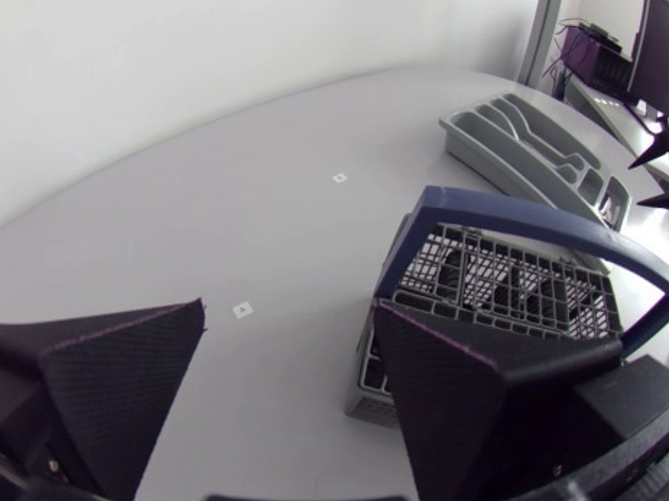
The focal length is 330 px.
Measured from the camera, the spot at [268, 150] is 49.3 cm away.
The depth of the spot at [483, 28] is 83.4 cm.
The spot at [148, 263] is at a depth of 35.7 cm.
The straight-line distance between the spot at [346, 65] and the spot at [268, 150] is 33.6 cm.
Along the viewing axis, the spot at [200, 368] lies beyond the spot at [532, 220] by 15.9 cm.
